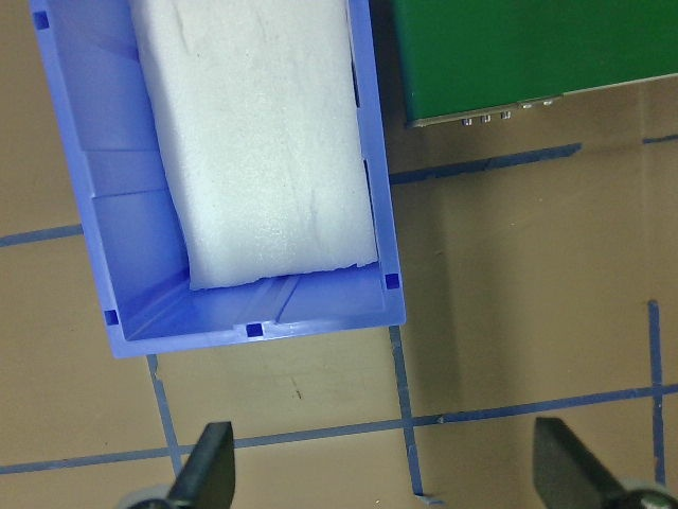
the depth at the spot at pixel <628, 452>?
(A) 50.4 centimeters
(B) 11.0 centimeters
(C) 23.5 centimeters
(A) 50.4 centimeters
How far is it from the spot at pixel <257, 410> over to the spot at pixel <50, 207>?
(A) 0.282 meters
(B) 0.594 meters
(A) 0.282 meters
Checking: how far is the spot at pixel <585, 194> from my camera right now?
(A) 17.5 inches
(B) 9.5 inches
(A) 17.5 inches
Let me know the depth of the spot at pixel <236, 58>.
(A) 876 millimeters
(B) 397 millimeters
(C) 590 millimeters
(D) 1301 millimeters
(B) 397 millimeters
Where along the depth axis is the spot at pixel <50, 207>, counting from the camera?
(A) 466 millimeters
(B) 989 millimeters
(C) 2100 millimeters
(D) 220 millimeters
(A) 466 millimeters
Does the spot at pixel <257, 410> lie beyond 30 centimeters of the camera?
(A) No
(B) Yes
(B) Yes
